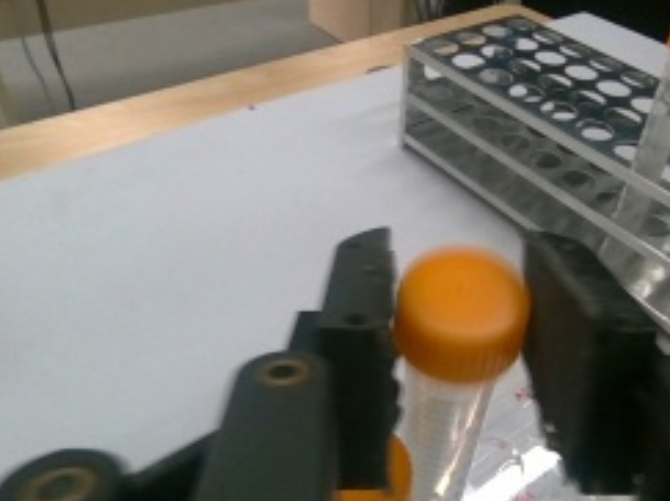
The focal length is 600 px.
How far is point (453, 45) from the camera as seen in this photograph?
1.205 feet

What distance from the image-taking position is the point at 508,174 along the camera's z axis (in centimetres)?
34.0

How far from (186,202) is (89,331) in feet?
0.35

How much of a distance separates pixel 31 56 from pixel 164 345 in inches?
59.23

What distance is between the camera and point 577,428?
75 mm

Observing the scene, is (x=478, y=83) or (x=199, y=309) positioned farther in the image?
(x=478, y=83)

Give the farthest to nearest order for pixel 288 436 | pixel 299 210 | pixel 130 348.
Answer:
1. pixel 299 210
2. pixel 130 348
3. pixel 288 436

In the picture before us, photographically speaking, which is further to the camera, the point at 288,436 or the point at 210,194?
the point at 210,194

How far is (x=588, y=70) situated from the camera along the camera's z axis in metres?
0.34

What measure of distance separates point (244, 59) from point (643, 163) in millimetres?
2003

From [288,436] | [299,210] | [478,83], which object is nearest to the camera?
[288,436]

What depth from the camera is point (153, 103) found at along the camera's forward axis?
1.641ft

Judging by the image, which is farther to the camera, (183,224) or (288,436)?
(183,224)

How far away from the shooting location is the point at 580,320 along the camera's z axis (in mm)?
76

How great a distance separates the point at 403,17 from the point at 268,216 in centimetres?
166.8

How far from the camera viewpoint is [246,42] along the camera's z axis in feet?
7.32

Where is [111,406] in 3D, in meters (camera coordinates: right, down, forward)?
(-0.093, 0.066, 0.259)

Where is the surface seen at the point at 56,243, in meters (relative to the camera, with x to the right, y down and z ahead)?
(-0.149, -0.003, 0.340)

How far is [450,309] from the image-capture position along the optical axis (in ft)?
0.32

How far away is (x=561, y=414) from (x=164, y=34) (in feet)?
7.97

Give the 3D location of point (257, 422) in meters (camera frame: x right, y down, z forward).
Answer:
(-0.008, 0.018, 0.063)

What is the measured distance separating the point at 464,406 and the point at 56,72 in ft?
5.59

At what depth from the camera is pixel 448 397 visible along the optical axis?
0.10 metres
